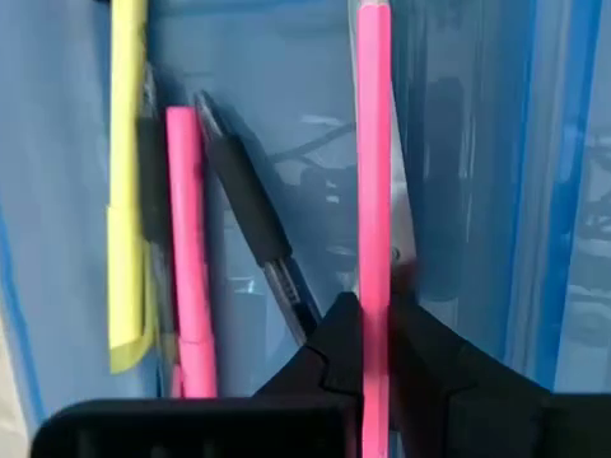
Estimate the camera's range to the yellow pen located at column 127, row 178. Roughly is fine. Tell me briefly.
=> The camera is 13 centimetres from the yellow pen located at column 127, row 178.
Estimate the camera's range to the black pen located at column 242, row 218. Roughly is fine. Tell me briefly.
=> The camera is 12 centimetres from the black pen located at column 242, row 218.
Estimate the camera's range to point column 386, row 346. Roughly is fine. Tell me briefly.
=> The camera is 9 centimetres from point column 386, row 346.
Estimate the camera's range to the pink pen located at column 183, row 242. Roughly is fine. Tell me briefly.
=> The camera is 13 centimetres from the pink pen located at column 183, row 242.
Estimate the camera's range to point column 187, row 360. Roughly is fine. Tell me briefly.
=> The camera is 13 centimetres from point column 187, row 360.
Estimate the camera's range to point column 9, row 60. Roughly is fine. Tell me briefly.
=> The camera is 16 centimetres from point column 9, row 60.
What is the depth value of point column 536, row 122? Roughly is fine. Tell me briefly.
=> About 10 centimetres.
Kindly provide the distance between the black pen located at column 242, row 218 and the pink pen located at column 183, row 242. Roughly is fine. Tell me briefly.
=> Around 2 centimetres.
